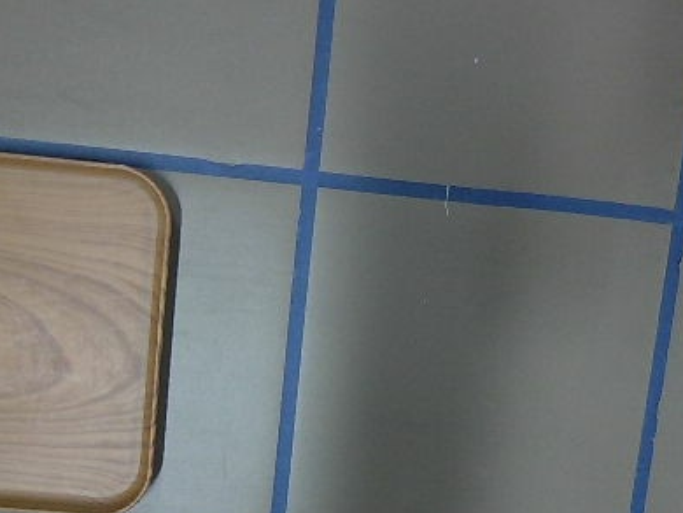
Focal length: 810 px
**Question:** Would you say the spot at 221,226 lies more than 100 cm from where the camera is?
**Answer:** No.

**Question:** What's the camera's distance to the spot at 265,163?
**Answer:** Approximately 51.4 cm.

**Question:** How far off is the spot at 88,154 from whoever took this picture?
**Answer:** Depth: 51.3 cm.

